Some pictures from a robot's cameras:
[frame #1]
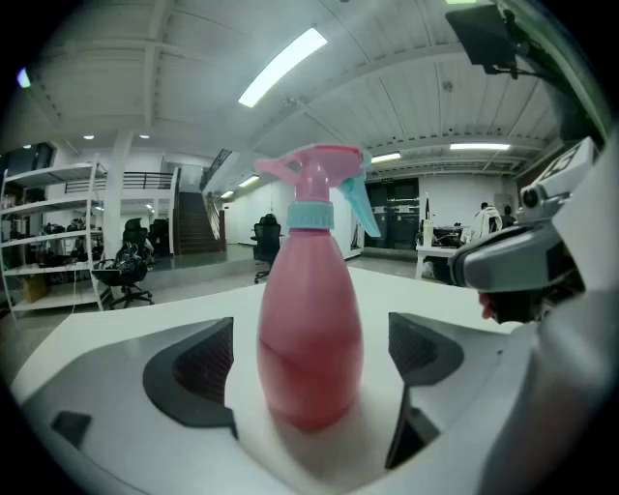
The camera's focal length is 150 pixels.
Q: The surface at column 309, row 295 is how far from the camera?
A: around 0.062 meters
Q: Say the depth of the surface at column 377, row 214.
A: around 3.929 meters
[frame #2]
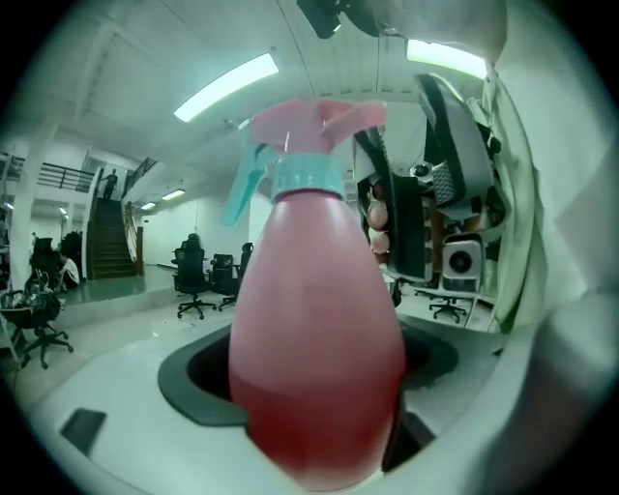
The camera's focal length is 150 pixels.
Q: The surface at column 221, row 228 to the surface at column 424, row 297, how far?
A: around 4.820 meters
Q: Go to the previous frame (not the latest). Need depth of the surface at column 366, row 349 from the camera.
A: around 0.184 meters
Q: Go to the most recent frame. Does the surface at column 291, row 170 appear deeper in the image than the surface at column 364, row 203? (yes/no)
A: no
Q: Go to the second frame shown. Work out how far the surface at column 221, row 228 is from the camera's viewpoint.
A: around 3.092 meters
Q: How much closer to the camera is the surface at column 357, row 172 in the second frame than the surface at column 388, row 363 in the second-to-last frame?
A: 0.027 meters
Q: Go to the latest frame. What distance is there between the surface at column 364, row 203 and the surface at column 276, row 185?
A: around 0.086 meters
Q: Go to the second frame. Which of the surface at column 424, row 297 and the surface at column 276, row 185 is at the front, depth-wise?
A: the surface at column 276, row 185
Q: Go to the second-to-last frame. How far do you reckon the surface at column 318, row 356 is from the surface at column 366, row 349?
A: around 0.186 meters
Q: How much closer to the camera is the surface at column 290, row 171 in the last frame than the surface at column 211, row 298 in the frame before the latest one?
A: 0.274 meters
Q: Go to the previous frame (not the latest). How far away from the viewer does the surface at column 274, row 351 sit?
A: around 0.060 meters
